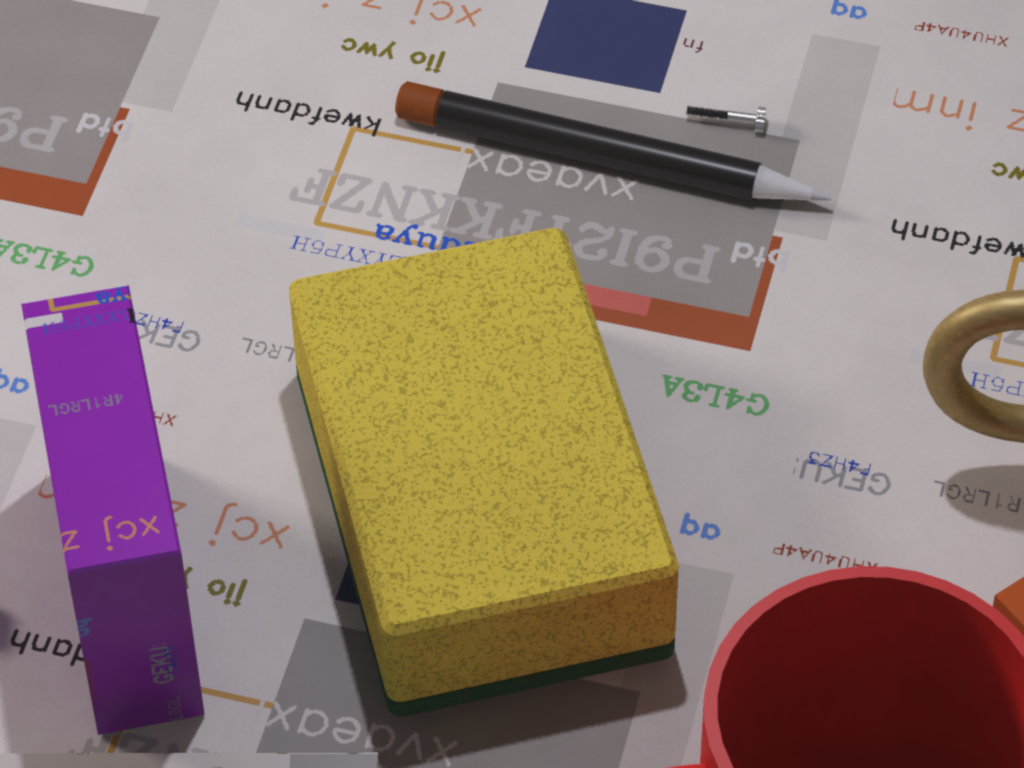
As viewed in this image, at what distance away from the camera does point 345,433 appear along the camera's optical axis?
90.6cm

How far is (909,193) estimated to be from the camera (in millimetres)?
1004

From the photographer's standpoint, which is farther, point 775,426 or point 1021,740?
point 775,426

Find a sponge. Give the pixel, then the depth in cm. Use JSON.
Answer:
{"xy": [482, 472], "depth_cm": 89.8}

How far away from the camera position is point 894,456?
949 millimetres

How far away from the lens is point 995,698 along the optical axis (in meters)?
0.831

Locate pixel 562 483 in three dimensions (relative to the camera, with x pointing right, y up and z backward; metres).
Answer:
(0.012, -0.025, -0.896)

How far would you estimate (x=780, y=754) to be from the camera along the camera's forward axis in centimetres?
87.2

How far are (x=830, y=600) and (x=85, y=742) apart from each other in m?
0.197

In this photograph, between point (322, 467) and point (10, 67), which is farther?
point (10, 67)

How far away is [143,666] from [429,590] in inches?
2.83

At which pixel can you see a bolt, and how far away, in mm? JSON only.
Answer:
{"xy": [732, 115], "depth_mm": 1015}

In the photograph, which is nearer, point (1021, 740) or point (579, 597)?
point (1021, 740)

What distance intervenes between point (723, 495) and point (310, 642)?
115 millimetres

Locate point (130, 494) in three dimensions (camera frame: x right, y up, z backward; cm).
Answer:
(-9.0, -2.6, -85.5)

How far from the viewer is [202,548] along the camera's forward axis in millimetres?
933

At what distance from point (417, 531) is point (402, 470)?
0.062 feet

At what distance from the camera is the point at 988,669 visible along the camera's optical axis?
826 millimetres

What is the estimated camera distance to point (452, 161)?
1.012m
